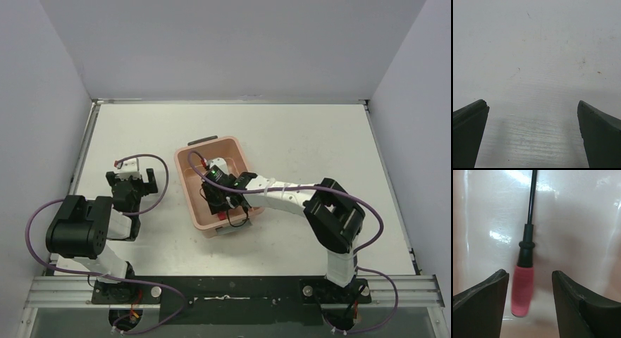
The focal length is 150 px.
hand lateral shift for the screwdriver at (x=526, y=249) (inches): left: 0.1
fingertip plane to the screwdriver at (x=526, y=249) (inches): 0.8
